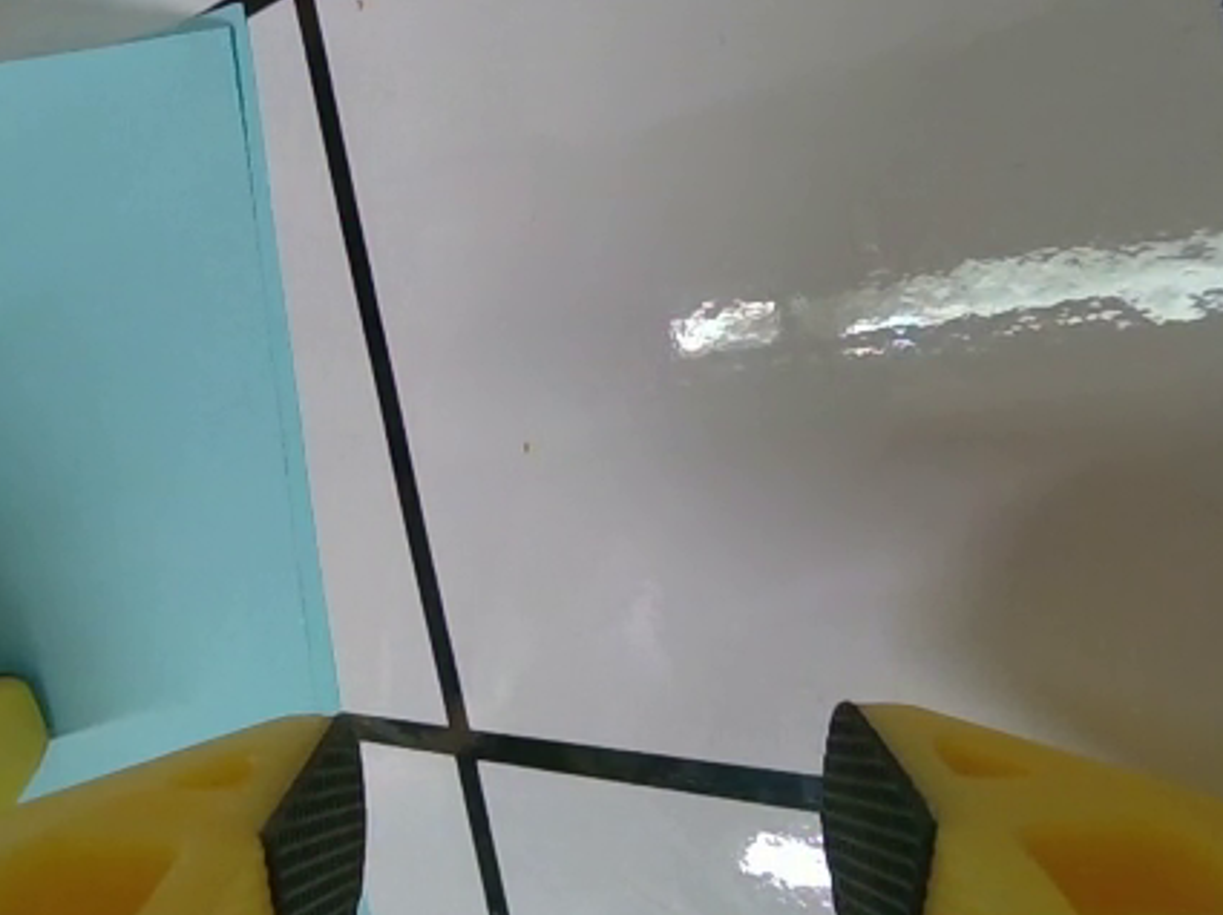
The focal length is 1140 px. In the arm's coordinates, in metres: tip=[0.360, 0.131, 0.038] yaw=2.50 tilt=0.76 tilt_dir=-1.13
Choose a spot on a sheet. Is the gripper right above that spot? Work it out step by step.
Sheet: pixel (84, 369)
Where the gripper would land: (768, 659)
Error right in the image ~ -0.118 m
Error up in the image ~ 0.021 m
Image right, in the arm's axes = (cos(yaw), sin(yaw)) = (cos(2.50), sin(2.50)) = (-0.801, 0.598)
Image up, in the arm's axes = (-sin(yaw), cos(yaw)) = (-0.598, -0.801)
Move = error right * image right + error up * image up = -0.118 * (-0.801, 0.598) + 0.021 * (-0.598, -0.801) = (0.082, -0.087) m
Goal = tip + move = (0.360, 0.131) + (0.082, -0.087) = (0.442, 0.044) m
Distance to move = sqrt(0.082**2 + (-0.087)**2) = 0.120 m
Lined up (within 0.02 m)? 0.120 >= 0.02, so no
